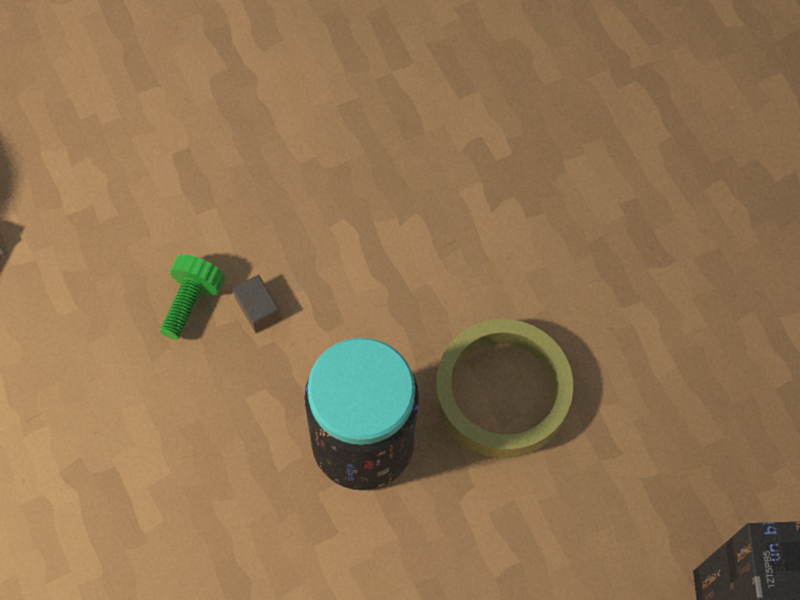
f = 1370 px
**Question:** Work out how far the bolt located at x=191, y=287 is from the camera's viewpoint. I need it in centimetres. Answer in JSON.
**Answer:** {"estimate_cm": 98.8}

**Question:** Estimate how far from the lens the spot at x=463, y=338 is. I need it in centimetres. Answer in JSON.
**Answer:** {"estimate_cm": 97.9}

**Question:** depth from camera for the jar located at x=362, y=413
I need it in centimetres. Answer in JSON.
**Answer:** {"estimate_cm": 85.0}

**Question:** How far back from the lens is the spot at x=658, y=250? I need it in centimetres. Answer in JSON.
**Answer:** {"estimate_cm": 103.3}

**Question:** Along the viewing direction, how far away is the block located at x=257, y=303? I need it in centimetres. Answer in JSON.
**Answer:** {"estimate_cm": 98.8}

**Question:** At what distance from the camera does the spot at x=209, y=264 appear? I need it in centimetres. Answer in JSON.
**Answer:** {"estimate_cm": 98.4}

**Question:** Okay, the spot at x=767, y=581 versus the spot at x=153, y=39: which one's closer to the camera? Answer in JSON.
**Answer:** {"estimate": "spot at x=767, y=581"}

**Question:** Could you estimate how far the spot at x=134, y=374 is from the camera? I need it in centimetres. Answer in JSON.
**Answer:** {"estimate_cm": 99.0}

